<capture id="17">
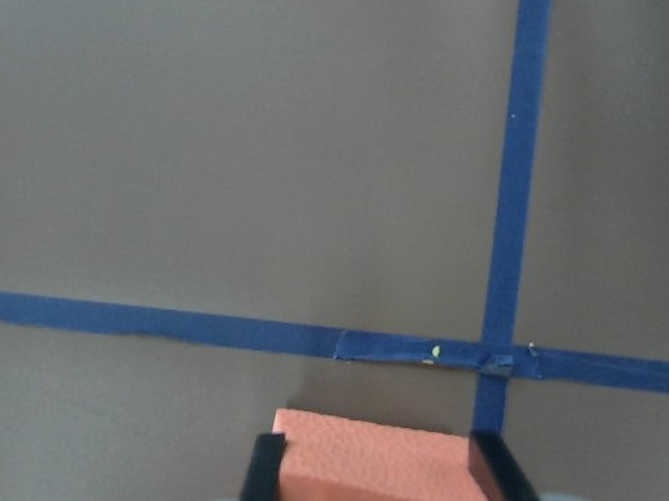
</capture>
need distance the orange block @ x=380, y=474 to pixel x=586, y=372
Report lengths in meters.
About 0.078 m.
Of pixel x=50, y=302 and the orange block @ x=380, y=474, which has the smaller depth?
The orange block @ x=380, y=474.
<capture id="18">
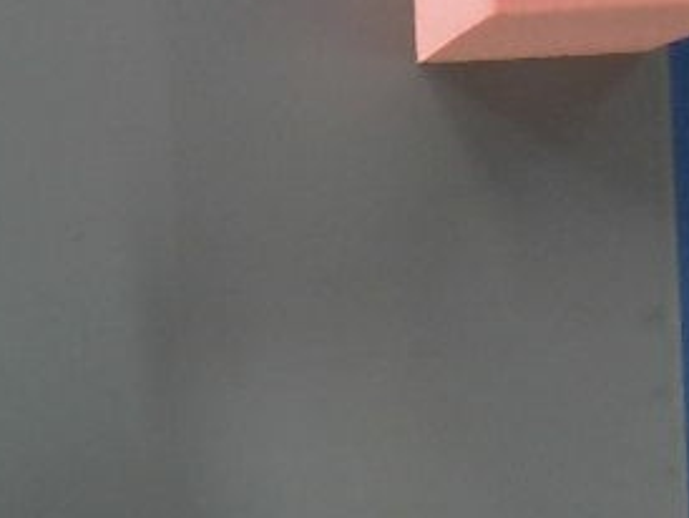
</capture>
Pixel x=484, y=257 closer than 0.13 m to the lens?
no
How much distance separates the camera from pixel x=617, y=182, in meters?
0.307 m, roughly.
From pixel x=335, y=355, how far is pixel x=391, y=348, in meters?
About 0.014 m apart.
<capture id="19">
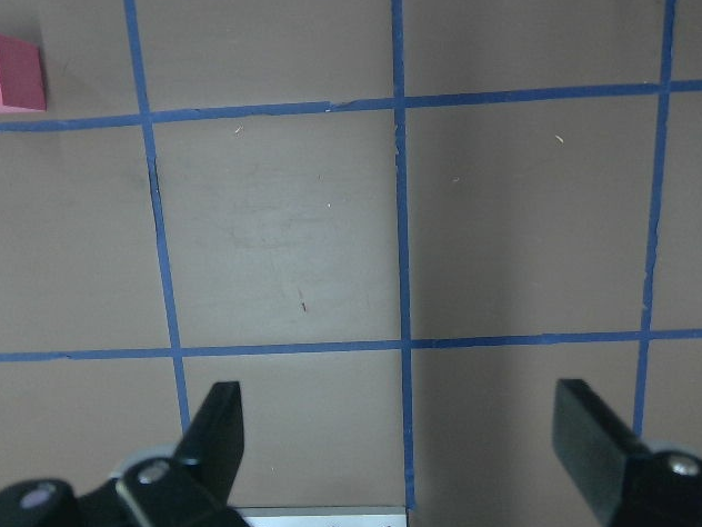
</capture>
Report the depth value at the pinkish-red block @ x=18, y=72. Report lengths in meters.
0.460 m or so.
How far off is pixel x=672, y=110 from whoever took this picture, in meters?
That's 0.467 m.
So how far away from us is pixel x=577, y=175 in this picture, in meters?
About 0.485 m.
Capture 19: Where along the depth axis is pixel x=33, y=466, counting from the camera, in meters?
Approximately 0.592 m.
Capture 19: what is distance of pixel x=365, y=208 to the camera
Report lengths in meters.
Roughly 0.503 m.
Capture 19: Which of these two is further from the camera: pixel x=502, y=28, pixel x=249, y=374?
Pixel x=249, y=374 is further away.
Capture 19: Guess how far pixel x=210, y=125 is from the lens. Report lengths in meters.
Close to 0.492 m.
